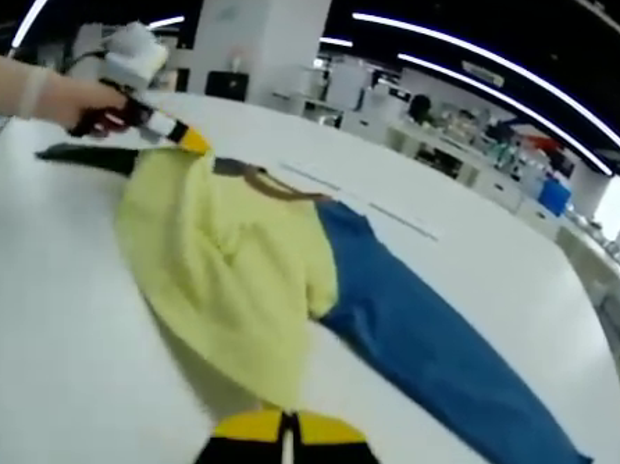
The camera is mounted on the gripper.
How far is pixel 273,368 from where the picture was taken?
15 cm.

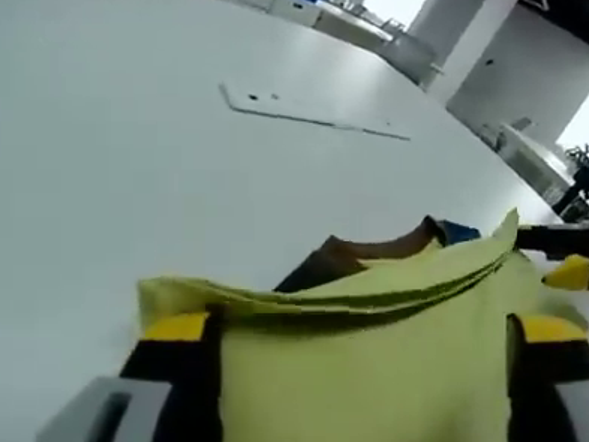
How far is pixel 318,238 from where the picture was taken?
21 cm.

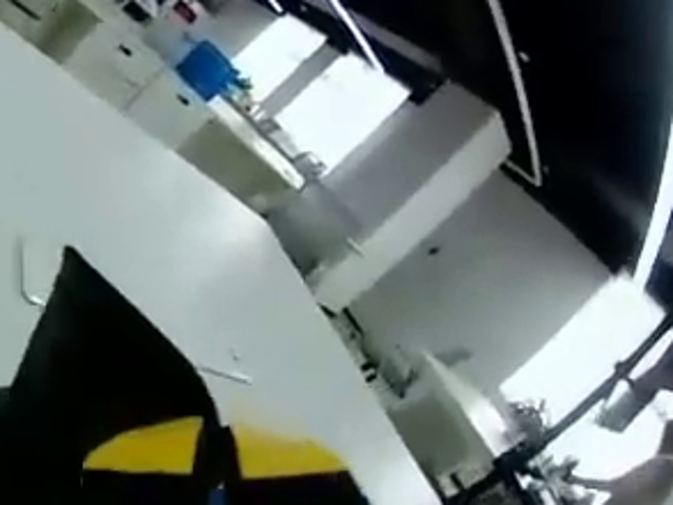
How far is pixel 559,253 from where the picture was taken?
478 cm.

